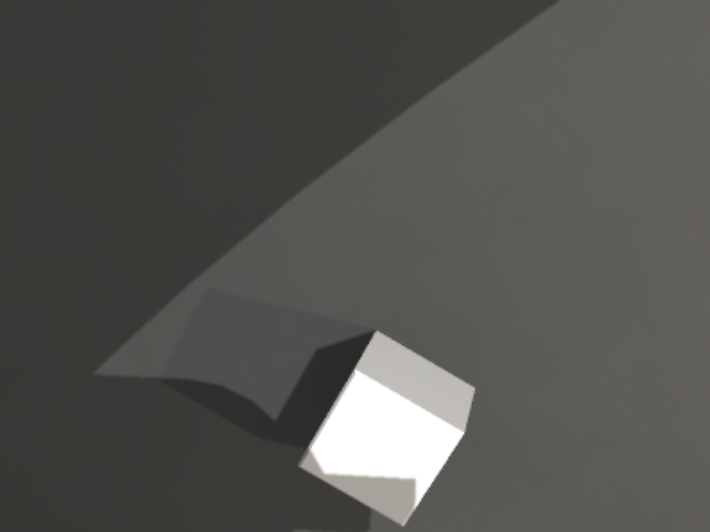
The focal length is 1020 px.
Say which is more distant from the camera: the block located at <389, 429> or point <277, 448>. Answer in JSON.
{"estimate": "point <277, 448>"}
Tell me how far into the scene point <51, 181> sits, measured from the camera. Measure in centimeters. A rough figure will do. Answer in JSON.
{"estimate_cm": 24}
What's the straight distance from the block located at <389, 429> over to point <395, 242>? Measure in centimeters. A rough figure will do. Answer in JSON.
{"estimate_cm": 4}
Point <655, 448> is how far from the camera? Measure in centimeters. A rough figure will do. Answer in JSON.
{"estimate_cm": 23}
I want to know how far point <395, 242> is from the camera. Measure in centimeters. A rough figure will do. Answer in JSON.
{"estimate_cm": 23}
